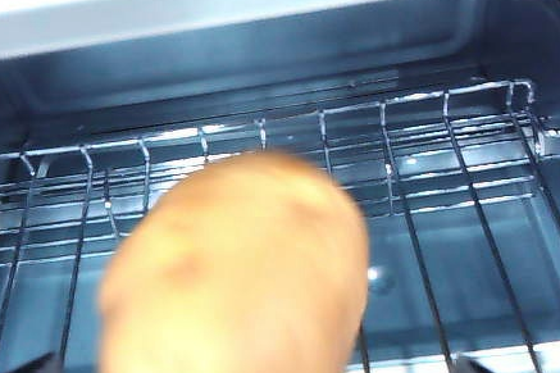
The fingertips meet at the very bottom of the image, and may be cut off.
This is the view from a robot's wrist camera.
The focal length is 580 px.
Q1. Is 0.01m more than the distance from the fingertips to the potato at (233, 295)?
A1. no

